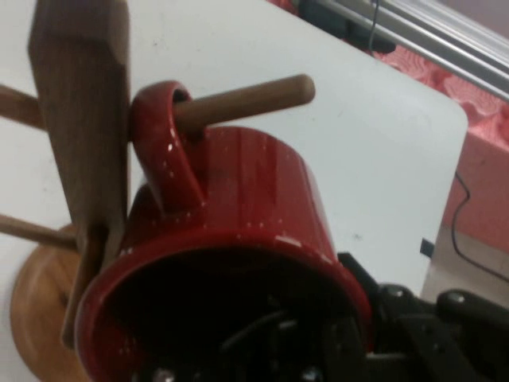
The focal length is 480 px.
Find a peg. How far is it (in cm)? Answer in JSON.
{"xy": [246, 99], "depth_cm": 15.1}
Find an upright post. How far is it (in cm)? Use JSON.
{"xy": [80, 103], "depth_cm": 13.3}
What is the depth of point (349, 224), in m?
0.48
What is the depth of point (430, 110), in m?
0.58
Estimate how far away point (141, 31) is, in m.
0.53
